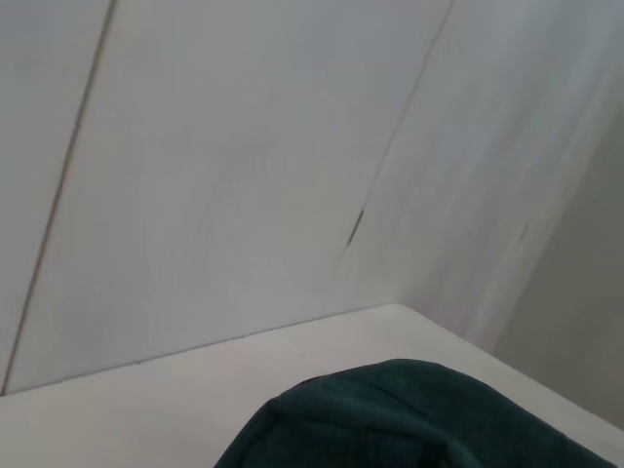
**Question:** what is distance of the surface at (490, 37) to the camera
**Answer:** around 70.1 cm

**Question:** Camera-wise, the surface at (70, 298) or the surface at (305, 266), which is closer?
**Answer:** the surface at (70, 298)

**Question:** How much distance separates the camera from the surface at (534, 71)?
**Answer:** around 87.1 cm

**Question:** which one is more distant the surface at (500, 153) or the surface at (297, 165)
**Answer:** the surface at (500, 153)

**Question:** Judging from the image, how far is the surface at (500, 153) from the surface at (305, 266)?
**Answer:** around 45.9 cm

**Question:** How far is the surface at (205, 181) from me, looking through this camera?
**Answer:** around 43.6 cm

